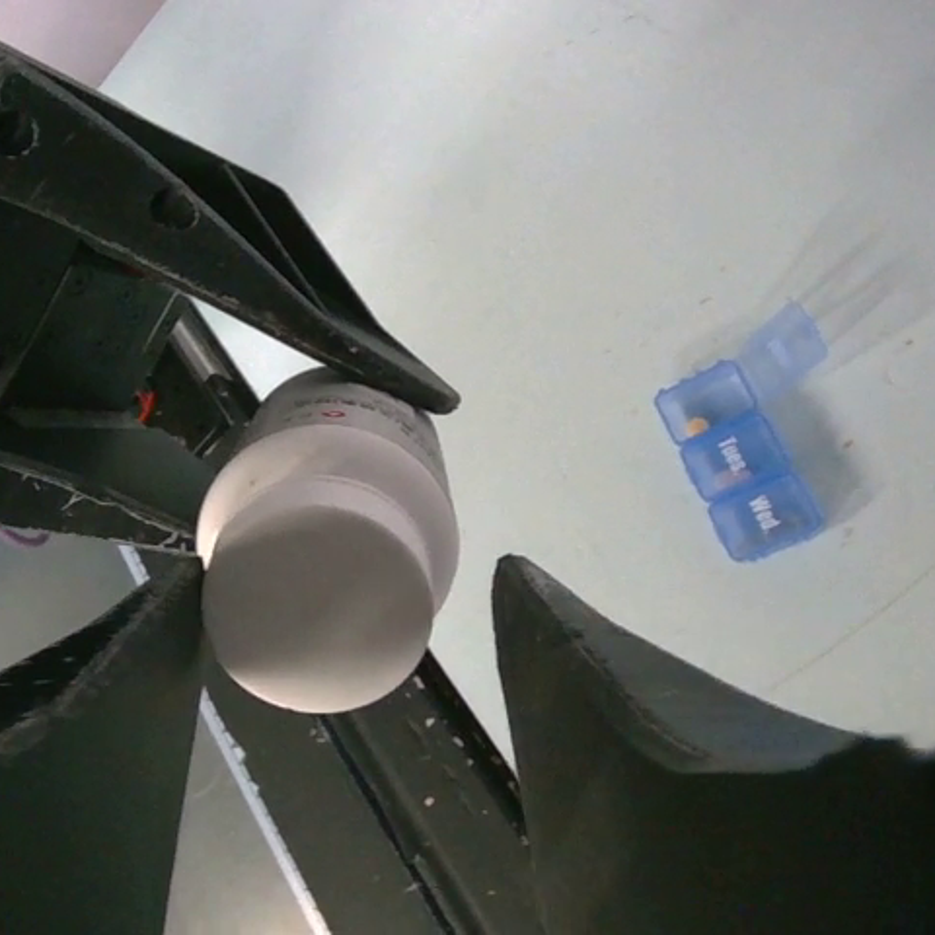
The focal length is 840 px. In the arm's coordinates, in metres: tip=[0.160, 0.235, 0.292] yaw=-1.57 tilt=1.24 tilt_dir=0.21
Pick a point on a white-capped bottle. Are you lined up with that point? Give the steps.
White-capped bottle: at (328, 521)
Where the gripper would land if it went straight down: (352, 567)
Offset right in the image: about 0.008 m, ignoring height (the point only appears left of the landing spot because of the viewpoint)
Offset up in the image: about 0.004 m
Image right, in the arm's axes = (cos(yaw), sin(yaw)) = (cos(-1.57), sin(-1.57)) = (0.001, -1.000)
Image up, in the arm's axes = (-sin(yaw), cos(yaw)) = (1.000, 0.001)
Move = offset right * image right + offset up * image up = 0.008 * (0.001, -1.000) + 0.004 * (1.000, 0.001) = (0.004, -0.008) m
Target = tip + move = (0.160, 0.235) + (0.004, -0.008) = (0.164, 0.227) m
Distance to move = sqrt(0.004^2 + (-0.008)^2) = 0.009 m
Lined up (within 0.02 m)? 0.009 < 0.02, so yes
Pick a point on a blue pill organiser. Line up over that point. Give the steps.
Blue pill organiser: at (735, 458)
Where the gripper would land if it went straight down: (352, 567)
Offset right in the image: about 0.040 m
Offset up in the image: about 0.084 m
Image right, in the arm's axes = (cos(yaw), sin(yaw)) = (cos(-1.57), sin(-1.57)) = (0.001, -1.000)
Image up, in the arm's axes = (-sin(yaw), cos(yaw)) = (1.000, 0.001)
Move = offset right * image right + offset up * image up = 0.040 * (0.001, -1.000) + 0.084 * (1.000, 0.001) = (0.084, -0.040) m
Target = tip + move = (0.160, 0.235) + (0.084, -0.040) = (0.244, 0.195) m
Distance to move = sqrt(0.084^2 + (-0.040)^2) = 0.093 m
Lined up to begin with (within 0.02 m)? 0.093 >= 0.02, so no
